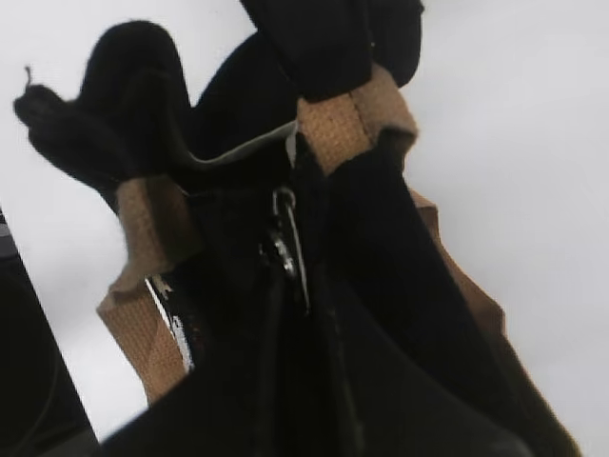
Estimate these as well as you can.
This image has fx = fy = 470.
Prompt: Which has the lower depth value, the point at (40, 74) or the point at (366, 362)?
Response: Of the point at (40, 74) and the point at (366, 362), the camera is closer to the point at (366, 362).

Prompt: From this vantage point, how far off is the point at (8, 152)? Roughly is fine.
Response: The camera sees the point at (8, 152) at a depth of 32 centimeters.

Prompt: How much distance separates the camera from the point at (103, 288)? Roughly is fine.
Response: The camera is separated from the point at (103, 288) by 31 centimeters.

